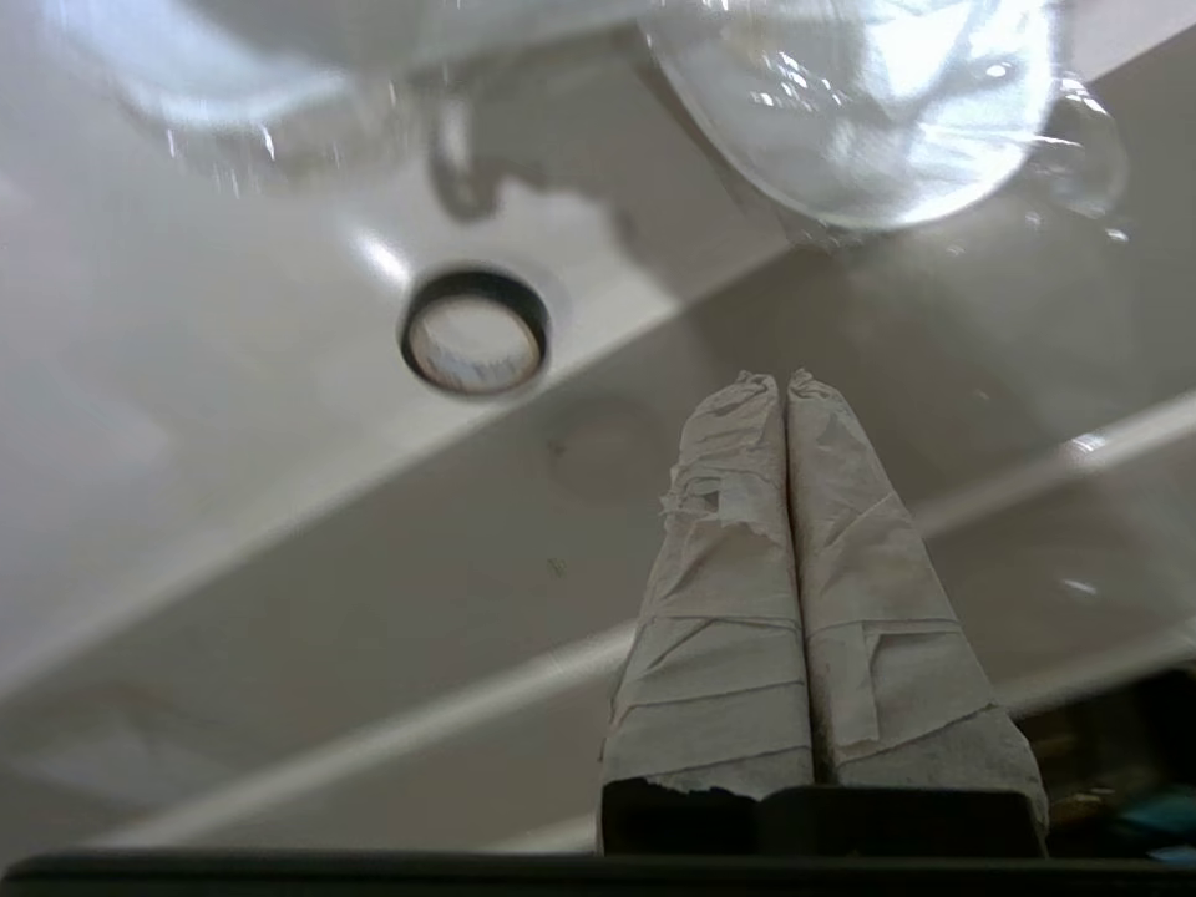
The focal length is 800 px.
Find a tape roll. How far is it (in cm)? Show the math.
Pixel: (475, 334)
Opposite edges: (400, 334), (547, 334)
Apparent size = 547 - 400 = 147 px
Actual size ~ 6.0 cm
Distance = focal length * actual size / apparent size = 800 * 6.0 / 147 = 32.7 cm
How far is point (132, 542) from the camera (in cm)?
41.3
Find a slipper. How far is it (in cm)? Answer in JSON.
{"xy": [870, 100], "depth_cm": 23.8}
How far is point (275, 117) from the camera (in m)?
0.26
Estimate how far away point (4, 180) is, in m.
0.26
